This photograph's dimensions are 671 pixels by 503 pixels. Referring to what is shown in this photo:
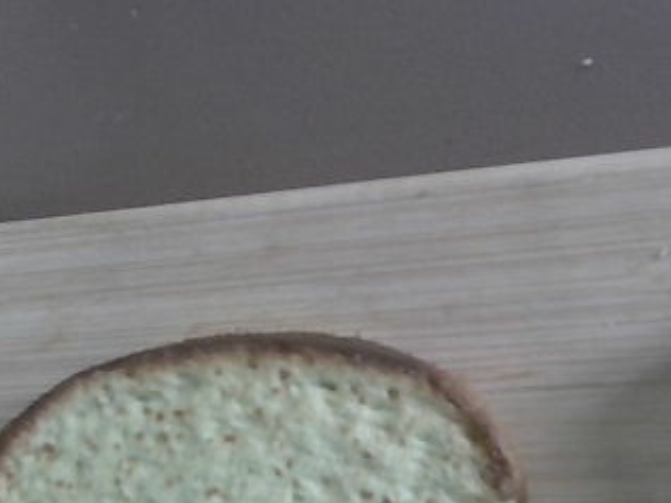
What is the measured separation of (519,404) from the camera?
0.607 ft

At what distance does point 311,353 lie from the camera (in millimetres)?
175

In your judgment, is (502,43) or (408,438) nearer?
(408,438)

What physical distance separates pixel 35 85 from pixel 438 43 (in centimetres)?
9.2

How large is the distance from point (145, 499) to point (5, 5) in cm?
11.9

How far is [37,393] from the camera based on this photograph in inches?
8.09

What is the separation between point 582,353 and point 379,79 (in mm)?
70

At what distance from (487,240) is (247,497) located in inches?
2.56

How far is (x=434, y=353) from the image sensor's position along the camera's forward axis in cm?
18.8

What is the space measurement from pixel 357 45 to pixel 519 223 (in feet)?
0.176

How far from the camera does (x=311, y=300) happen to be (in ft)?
0.633

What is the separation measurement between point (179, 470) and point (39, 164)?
3.31 inches

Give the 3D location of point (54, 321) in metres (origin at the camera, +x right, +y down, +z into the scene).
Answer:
(-0.059, 0.015, 0.204)

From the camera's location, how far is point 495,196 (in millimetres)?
185

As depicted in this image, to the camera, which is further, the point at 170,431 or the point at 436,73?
the point at 436,73

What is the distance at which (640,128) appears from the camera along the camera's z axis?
19.4 centimetres

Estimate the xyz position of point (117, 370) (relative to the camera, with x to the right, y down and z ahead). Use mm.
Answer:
(-41, 22, 183)

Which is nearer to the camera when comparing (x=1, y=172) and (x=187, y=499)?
(x=187, y=499)

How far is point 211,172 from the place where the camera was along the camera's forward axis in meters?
0.215

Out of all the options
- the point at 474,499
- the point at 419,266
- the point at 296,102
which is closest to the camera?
the point at 474,499

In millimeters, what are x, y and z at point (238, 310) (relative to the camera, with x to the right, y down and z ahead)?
(-19, 12, 196)

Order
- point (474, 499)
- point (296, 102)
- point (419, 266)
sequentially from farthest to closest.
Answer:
point (296, 102)
point (419, 266)
point (474, 499)

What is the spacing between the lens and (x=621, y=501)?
18.2cm
